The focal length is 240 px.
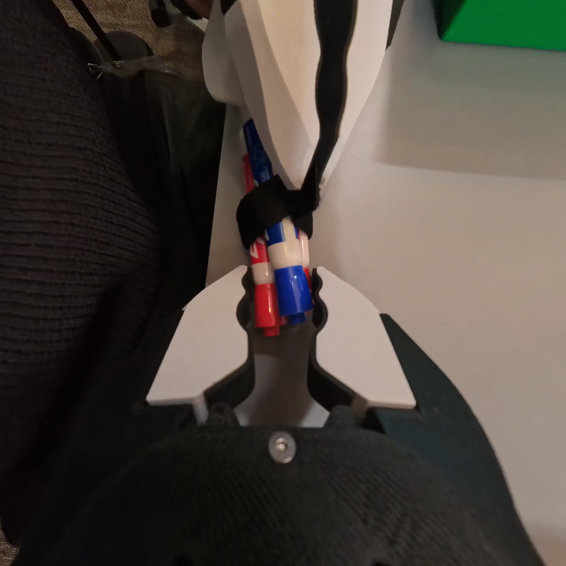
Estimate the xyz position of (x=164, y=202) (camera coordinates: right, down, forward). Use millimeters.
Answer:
(-103, -70, 207)

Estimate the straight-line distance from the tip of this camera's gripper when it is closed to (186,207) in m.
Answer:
0.13

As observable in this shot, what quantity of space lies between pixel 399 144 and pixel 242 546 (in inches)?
7.81

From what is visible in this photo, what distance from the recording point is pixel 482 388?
149 mm

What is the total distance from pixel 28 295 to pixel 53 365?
0.04m

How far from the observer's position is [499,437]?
0.15 meters

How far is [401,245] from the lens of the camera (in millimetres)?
154

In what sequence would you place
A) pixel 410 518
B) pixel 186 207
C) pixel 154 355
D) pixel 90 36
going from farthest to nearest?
pixel 90 36 > pixel 186 207 > pixel 154 355 > pixel 410 518

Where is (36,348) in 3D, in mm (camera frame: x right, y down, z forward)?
(-129, 35, 124)

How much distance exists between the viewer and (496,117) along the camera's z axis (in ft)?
0.52

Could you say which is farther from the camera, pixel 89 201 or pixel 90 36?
pixel 90 36

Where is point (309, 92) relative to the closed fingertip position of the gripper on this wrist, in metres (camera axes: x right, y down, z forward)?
(0.009, -0.056, -0.067)

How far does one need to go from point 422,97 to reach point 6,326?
277 millimetres

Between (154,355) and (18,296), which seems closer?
(154,355)

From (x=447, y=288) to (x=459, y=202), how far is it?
0.189 feet

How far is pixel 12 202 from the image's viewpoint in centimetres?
12.3

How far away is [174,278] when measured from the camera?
7.61 inches

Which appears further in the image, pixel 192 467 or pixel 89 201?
pixel 89 201

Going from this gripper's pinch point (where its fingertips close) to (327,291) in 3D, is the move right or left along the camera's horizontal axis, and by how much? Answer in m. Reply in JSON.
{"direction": "right", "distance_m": 0.020}

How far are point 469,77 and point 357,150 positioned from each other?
93 mm

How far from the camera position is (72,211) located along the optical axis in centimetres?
13.3

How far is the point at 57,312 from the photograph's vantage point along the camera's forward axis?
0.420 ft

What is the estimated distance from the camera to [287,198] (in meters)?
0.11

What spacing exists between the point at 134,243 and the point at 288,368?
13.0 cm

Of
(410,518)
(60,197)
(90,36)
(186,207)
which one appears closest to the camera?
(410,518)

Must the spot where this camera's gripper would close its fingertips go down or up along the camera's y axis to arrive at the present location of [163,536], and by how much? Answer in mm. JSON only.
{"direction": "down", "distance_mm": 49}

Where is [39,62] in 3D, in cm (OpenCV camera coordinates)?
(-13.9, -12.6, 13.5)
